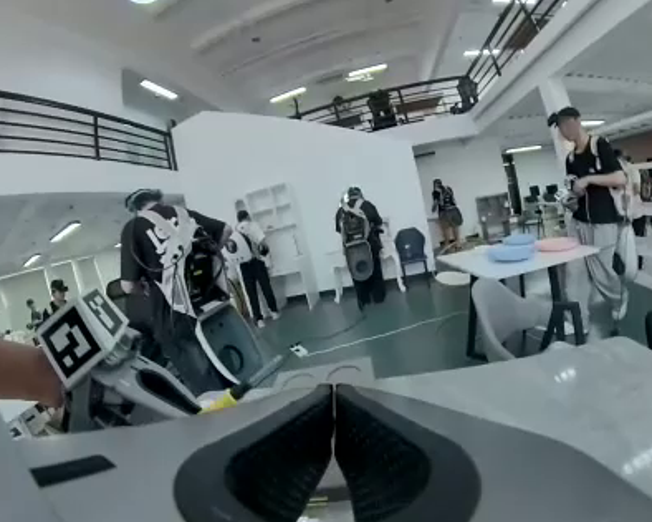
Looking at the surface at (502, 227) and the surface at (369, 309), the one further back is the surface at (502, 227).
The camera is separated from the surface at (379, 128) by 5.03 m.
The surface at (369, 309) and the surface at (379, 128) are 4.05 m apart.
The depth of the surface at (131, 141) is 3.47 m.
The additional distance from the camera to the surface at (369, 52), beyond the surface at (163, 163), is 1.88 m.
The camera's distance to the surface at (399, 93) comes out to 4.80 m.
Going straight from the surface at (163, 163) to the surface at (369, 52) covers 6.33 m.
